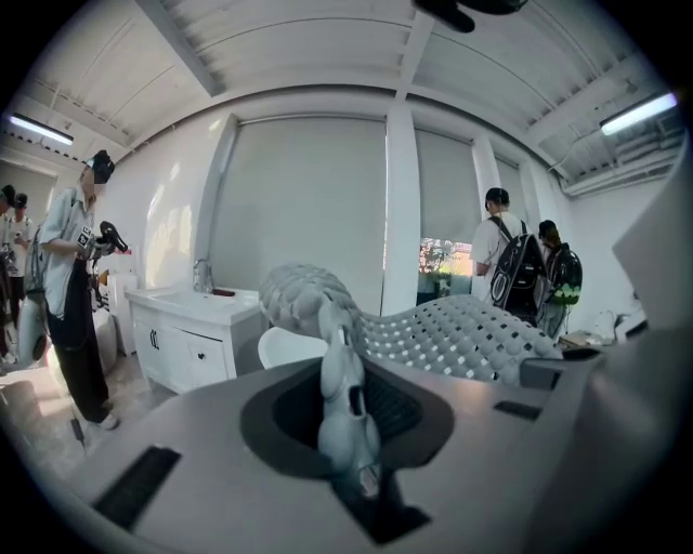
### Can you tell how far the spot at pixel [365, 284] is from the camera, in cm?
125.4 centimetres

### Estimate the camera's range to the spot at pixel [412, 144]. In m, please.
1.110 metres

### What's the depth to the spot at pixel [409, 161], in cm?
111.8 centimetres

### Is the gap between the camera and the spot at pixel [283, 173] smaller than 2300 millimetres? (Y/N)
Y

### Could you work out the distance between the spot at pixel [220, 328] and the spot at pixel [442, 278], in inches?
64.6 inches

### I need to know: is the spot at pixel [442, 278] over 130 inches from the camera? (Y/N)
N

